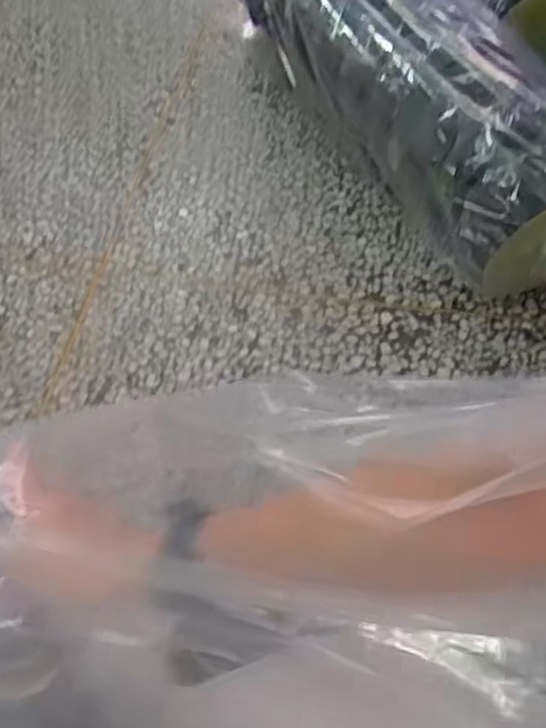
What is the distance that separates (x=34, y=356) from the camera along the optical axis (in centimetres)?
77.9

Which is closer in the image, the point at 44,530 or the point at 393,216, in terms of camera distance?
the point at 44,530

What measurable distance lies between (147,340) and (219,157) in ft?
0.839

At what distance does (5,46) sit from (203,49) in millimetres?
285

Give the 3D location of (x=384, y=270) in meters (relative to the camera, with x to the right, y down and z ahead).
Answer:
(0.115, -0.097, 0.785)

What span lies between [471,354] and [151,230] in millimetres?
373

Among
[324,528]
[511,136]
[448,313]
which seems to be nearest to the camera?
[324,528]

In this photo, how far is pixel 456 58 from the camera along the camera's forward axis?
680mm

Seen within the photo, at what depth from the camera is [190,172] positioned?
88.3 centimetres

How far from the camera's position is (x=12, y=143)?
944 millimetres

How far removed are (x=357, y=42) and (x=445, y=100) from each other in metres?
0.143

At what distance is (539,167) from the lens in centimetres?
60.6

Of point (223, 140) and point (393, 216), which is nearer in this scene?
point (393, 216)

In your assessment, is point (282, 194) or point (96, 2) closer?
point (282, 194)

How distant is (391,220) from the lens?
0.814m

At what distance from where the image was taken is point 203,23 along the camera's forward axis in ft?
3.346

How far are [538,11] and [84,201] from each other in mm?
541

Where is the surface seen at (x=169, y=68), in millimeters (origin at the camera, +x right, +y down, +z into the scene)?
(-134, -384, 985)

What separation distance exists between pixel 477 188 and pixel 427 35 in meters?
0.176

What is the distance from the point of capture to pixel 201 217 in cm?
84.9

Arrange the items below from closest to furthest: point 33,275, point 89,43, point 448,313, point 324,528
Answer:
point 324,528 → point 448,313 → point 33,275 → point 89,43

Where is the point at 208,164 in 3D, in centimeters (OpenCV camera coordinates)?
(-7.6, -23.3, 88.9)

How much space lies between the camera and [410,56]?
0.690m
